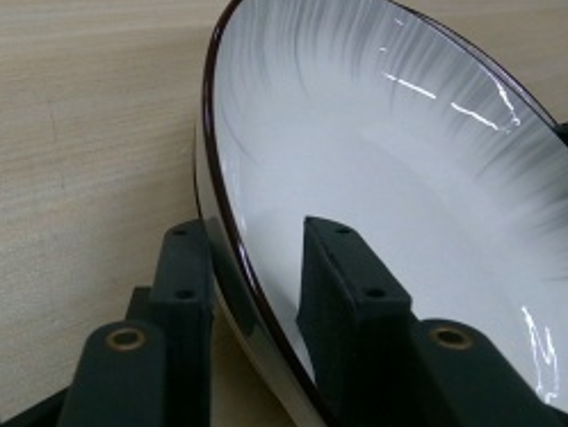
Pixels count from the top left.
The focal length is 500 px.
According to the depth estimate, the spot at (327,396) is 9 cm from the camera.
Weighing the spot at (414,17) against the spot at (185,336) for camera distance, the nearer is the spot at (185,336).
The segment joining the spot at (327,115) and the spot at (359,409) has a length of 13 cm.
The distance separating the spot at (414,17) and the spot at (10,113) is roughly 16 cm.
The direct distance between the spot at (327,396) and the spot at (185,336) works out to 3 cm.
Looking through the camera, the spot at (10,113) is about 14 cm away.
